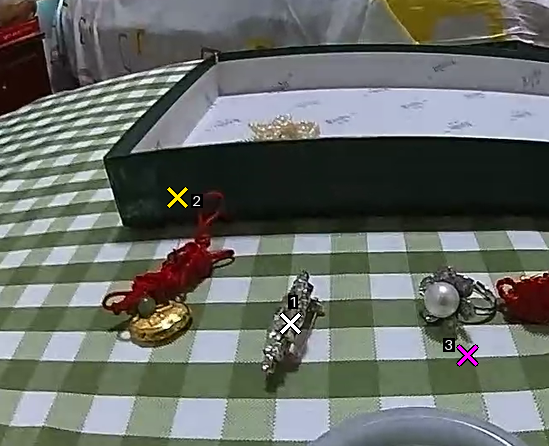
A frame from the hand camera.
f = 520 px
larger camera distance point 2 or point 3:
Point 2
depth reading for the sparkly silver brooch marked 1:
15.2 cm
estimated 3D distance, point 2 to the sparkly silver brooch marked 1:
9.1 cm
